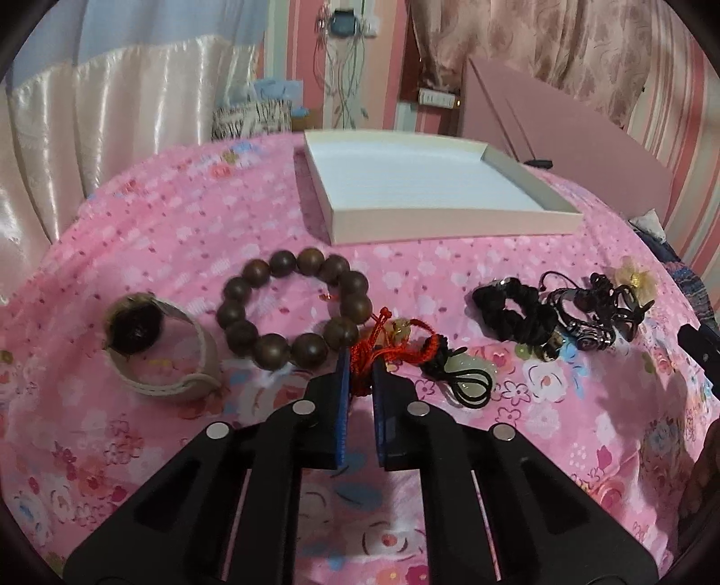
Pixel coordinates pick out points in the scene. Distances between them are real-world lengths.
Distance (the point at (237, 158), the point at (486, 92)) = 96.6 cm
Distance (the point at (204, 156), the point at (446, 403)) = 42.2 cm
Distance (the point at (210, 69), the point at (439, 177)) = 52.6 cm
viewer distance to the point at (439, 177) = 34.2 cm
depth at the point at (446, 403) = 13.0 cm
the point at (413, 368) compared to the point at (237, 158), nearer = the point at (413, 368)
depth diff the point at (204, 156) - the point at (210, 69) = -5.6 cm
